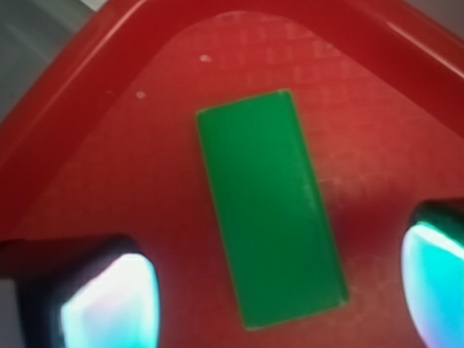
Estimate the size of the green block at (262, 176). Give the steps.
Physical size: about 5.9 cm
Edge pixels: (243, 100), (298, 317)
Size in the image = sqrt((298 - 243)^2 + (317 - 100)^2) = 224 px
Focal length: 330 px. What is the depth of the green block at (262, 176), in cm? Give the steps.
Distance = focal length * physical size / size in the image = 330 * 5.9 / 224 = 8.7 cm
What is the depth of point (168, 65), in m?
0.110
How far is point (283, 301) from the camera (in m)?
0.083
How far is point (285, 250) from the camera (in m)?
0.085
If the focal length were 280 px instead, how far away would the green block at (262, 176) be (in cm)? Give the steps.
Distance = focal length * physical size / size in the image = 280 * 5.9 / 224 = 7.4 cm
